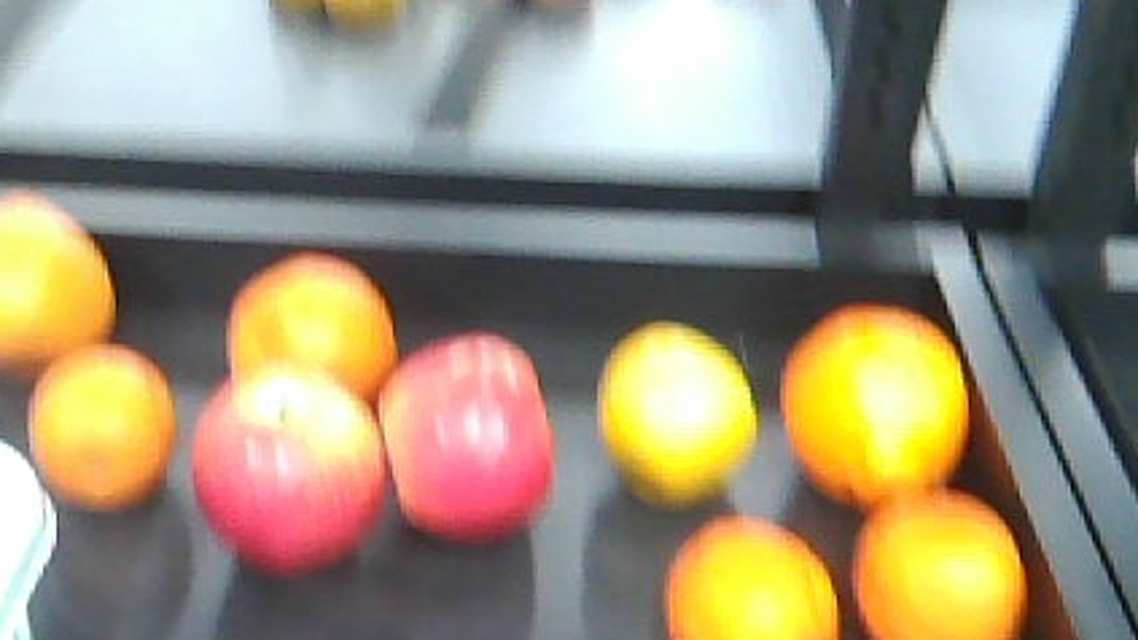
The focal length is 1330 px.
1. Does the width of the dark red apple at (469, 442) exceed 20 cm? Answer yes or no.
No.
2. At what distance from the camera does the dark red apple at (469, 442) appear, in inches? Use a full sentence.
Relative to the camera, the dark red apple at (469, 442) sits at a depth of 25 in.
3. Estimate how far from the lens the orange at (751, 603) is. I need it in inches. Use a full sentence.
The orange at (751, 603) lies at roughly 22 in from the camera.
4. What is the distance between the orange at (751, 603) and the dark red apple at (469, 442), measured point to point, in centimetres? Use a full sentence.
The vector from the orange at (751, 603) to the dark red apple at (469, 442) has a length of 15 cm.
